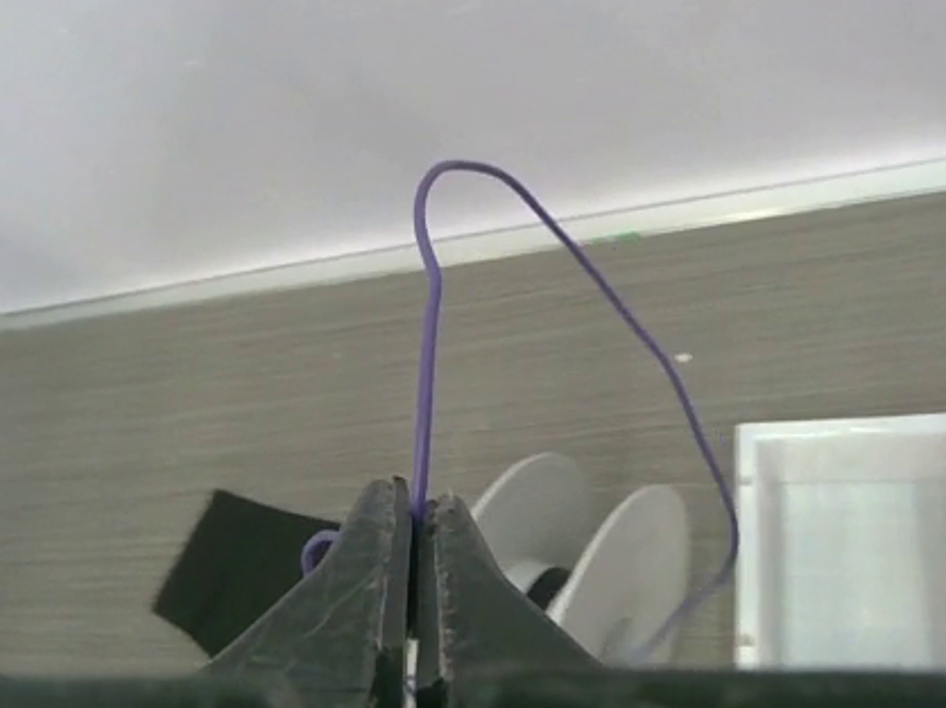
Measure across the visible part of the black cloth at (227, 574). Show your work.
Real size ≈ 11.6 cm
Edges: (186, 632), (275, 509)
Size in pixels = √((275 − 186)² + (632 − 509)²) = 152 px
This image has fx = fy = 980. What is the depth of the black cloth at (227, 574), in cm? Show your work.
Distance = focal length × real size / size in pixels = 980 × 11.6 / 152 = 74.8 cm
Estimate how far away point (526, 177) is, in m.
0.748
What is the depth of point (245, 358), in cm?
85.9
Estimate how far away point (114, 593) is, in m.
0.808
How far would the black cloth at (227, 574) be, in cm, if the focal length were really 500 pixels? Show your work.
Distance = focal length × real size / size in pixels = 500 × 11.6 / 152 = 38.2 cm
